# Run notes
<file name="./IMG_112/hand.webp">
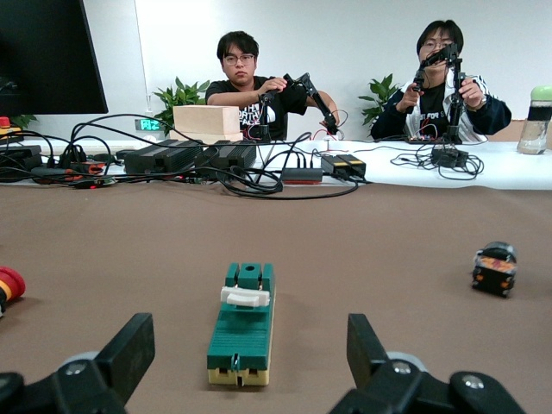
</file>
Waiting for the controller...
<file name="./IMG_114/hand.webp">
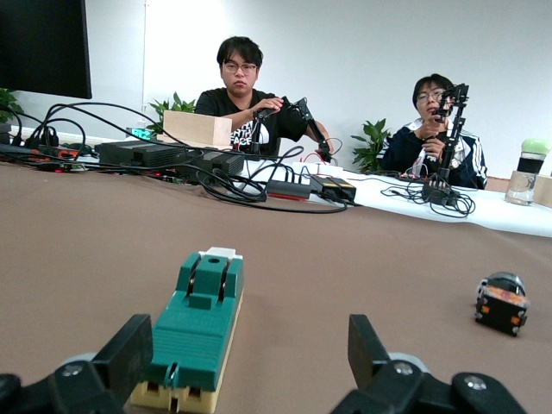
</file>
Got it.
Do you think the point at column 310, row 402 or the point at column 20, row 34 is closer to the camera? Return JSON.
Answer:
{"answer": "point at column 310, row 402"}
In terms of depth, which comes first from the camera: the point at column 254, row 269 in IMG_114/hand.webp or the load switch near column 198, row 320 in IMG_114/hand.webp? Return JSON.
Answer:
{"answer": "load switch near column 198, row 320 in IMG_114/hand.webp"}
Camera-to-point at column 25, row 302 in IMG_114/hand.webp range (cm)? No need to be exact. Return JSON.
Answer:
{"answer_cm": 25}
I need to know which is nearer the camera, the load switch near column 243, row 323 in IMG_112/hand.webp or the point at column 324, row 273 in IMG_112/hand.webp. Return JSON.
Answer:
{"answer": "load switch near column 243, row 323 in IMG_112/hand.webp"}
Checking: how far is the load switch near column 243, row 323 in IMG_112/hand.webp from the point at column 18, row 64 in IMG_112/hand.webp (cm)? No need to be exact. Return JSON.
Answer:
{"answer_cm": 94}
